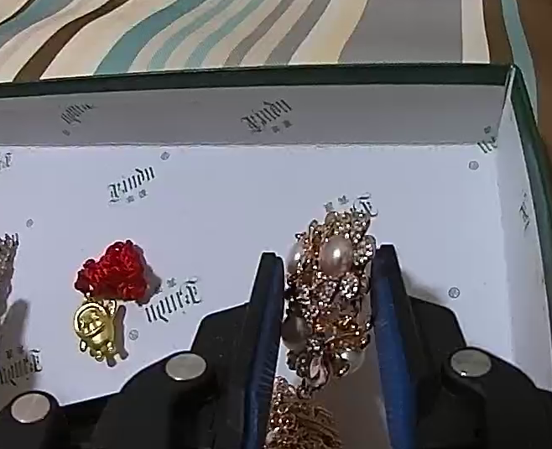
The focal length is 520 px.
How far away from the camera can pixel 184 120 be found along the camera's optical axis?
0.557ft

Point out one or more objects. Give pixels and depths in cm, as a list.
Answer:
- pearl-and-gold brooch (331, 289): 13.6 cm
- tray (516, 155): 13.2 cm

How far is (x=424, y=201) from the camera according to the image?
15.4 centimetres

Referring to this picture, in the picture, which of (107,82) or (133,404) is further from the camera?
(107,82)

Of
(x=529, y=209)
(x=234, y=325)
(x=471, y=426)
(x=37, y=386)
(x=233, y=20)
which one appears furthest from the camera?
(x=233, y=20)

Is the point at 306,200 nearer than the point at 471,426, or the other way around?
the point at 471,426

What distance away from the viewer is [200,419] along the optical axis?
76 millimetres

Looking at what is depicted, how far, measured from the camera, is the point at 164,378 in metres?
0.08

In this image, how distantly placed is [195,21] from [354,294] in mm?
158

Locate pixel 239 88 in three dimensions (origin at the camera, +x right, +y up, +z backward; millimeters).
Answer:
(-12, 41, -154)

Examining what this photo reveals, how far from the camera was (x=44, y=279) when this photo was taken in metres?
0.17

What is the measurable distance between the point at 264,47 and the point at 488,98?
100 mm

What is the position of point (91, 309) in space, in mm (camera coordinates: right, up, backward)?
(-58, -28, -155)

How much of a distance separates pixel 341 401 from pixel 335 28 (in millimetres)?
155

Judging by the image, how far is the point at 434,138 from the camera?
158 millimetres

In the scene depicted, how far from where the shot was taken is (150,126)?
175mm

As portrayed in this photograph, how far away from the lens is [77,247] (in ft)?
0.56

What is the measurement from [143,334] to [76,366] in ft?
0.08
